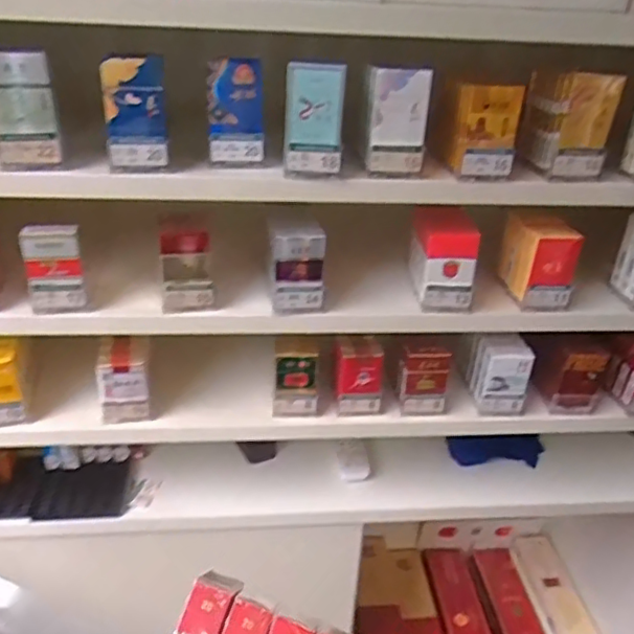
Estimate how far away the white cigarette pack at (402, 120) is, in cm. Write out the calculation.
Opposite edges: (400, 68), (394, 175)
Physical size ~ 11.1 cm
Apparent size = sqrt((400 - 394)**2 + (175 - 68)**2) = 107 px
Focal length ~ 620 px
Distance = focal length * physical size / apparent size = 620 * 11.1 / 107 = 64.3 cm
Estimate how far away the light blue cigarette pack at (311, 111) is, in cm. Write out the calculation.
Opposite edges: (317, 62), (310, 174)
Physical size ~ 11.2 cm
Apparent size = sqrt((317 - 310)**2 + (174 - 62)**2) = 112 px
Distance = focal length * physical size / apparent size = 620 * 11.2 / 112 = 62.0 cm
